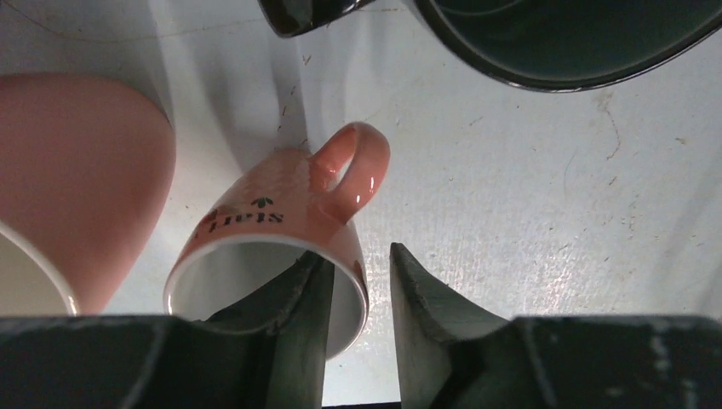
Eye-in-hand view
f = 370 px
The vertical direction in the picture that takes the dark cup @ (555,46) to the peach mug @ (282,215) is down.
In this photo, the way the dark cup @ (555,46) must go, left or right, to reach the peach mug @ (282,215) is left.
